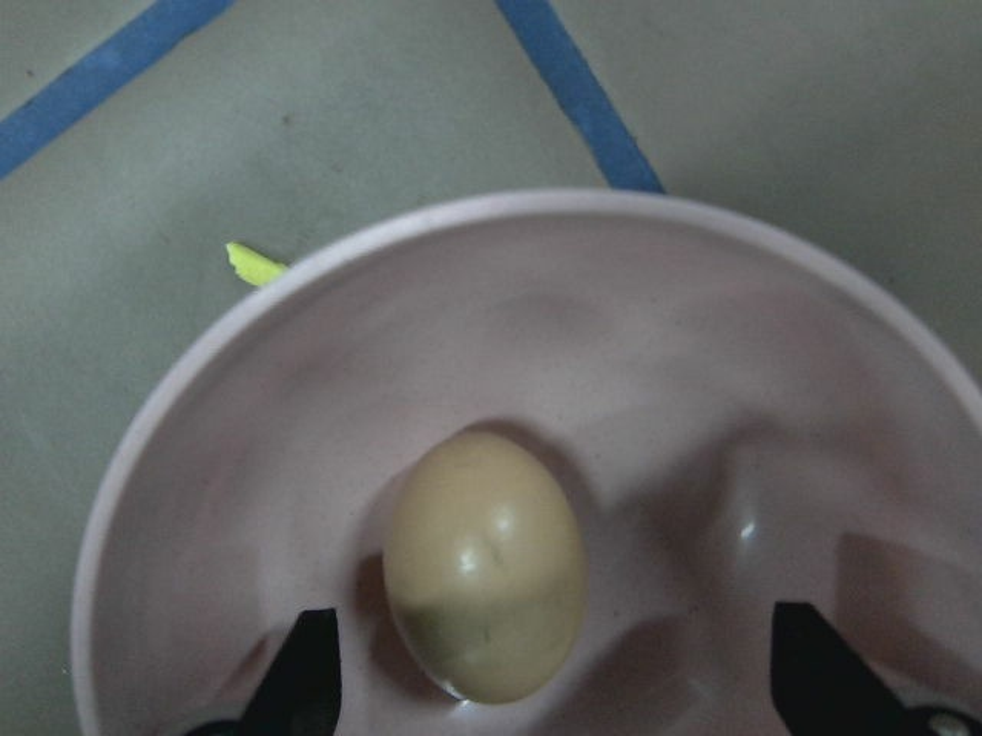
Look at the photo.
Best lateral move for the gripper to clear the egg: right.
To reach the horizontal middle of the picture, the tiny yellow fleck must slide right.
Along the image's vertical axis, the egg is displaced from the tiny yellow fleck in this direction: down.
